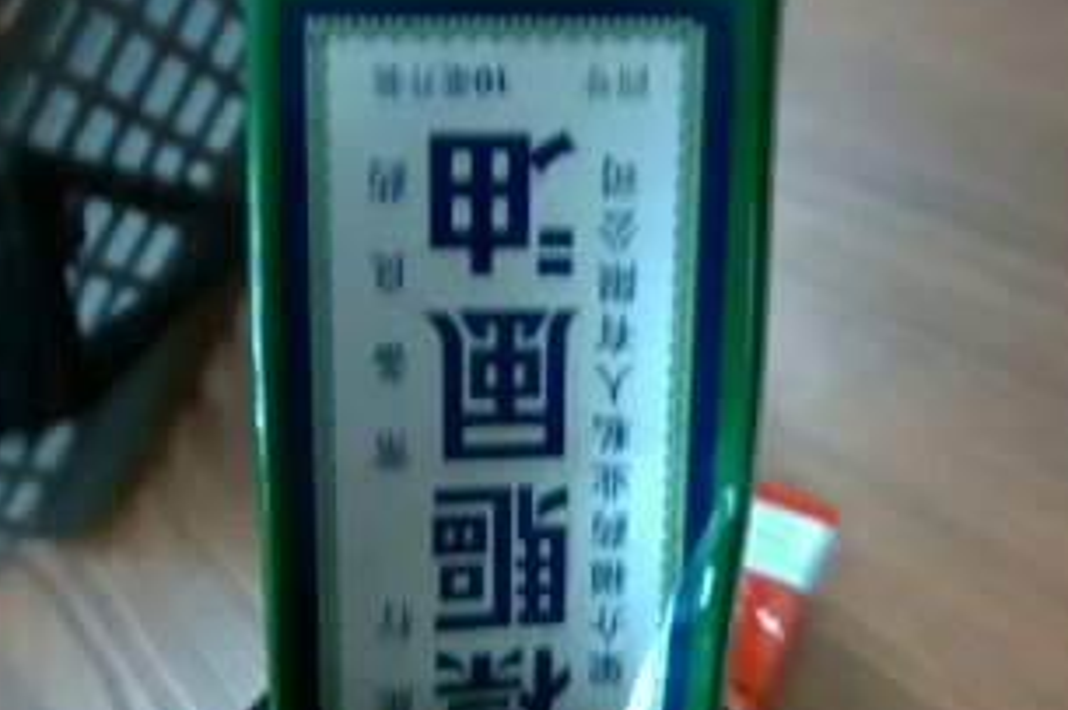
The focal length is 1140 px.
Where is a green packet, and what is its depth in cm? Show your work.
Pixel: (509, 85)
Edges: (261, 432), (751, 454)
Apparent span = √((751 − 261)² + (454 − 432)²) = 490 px
Actual span ≈ 3.1 cm
Distance = focal length × actual span / apparent span = 1140 × 3.1 / 490 = 7.2 cm
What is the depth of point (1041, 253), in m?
0.40
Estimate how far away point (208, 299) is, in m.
0.61
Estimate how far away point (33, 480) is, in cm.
56.7
